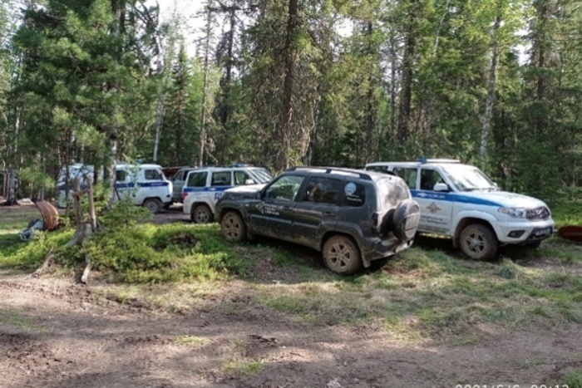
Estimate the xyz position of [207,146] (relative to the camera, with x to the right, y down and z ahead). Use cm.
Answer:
(-533, -302, 2784)

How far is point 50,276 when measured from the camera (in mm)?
7594

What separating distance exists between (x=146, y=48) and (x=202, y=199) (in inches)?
188

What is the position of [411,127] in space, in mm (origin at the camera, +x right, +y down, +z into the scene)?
(6166, -3414, 22391)

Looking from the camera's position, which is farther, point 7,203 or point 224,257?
point 7,203

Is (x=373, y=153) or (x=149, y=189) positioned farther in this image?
(x=373, y=153)

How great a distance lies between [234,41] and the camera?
26297 mm

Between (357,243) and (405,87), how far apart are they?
14.8 metres

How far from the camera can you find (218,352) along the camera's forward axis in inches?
181

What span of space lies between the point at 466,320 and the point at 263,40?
9.70m

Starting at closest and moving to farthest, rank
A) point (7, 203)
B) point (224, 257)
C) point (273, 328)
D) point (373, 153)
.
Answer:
point (273, 328)
point (224, 257)
point (7, 203)
point (373, 153)

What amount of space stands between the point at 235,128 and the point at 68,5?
1914 centimetres

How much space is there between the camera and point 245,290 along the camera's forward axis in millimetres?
7188

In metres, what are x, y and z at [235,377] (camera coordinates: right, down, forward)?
(-0.51, 1.70, 4.04)

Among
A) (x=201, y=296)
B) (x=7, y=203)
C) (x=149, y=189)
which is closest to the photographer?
(x=201, y=296)

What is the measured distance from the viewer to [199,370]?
4168mm

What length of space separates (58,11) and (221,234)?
581 centimetres

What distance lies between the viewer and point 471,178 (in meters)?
10.1

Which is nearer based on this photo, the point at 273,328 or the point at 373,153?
the point at 273,328

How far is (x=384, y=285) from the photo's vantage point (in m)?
7.42

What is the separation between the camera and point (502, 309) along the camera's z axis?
617cm

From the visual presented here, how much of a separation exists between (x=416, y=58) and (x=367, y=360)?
1817cm

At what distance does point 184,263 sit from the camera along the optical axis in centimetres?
790
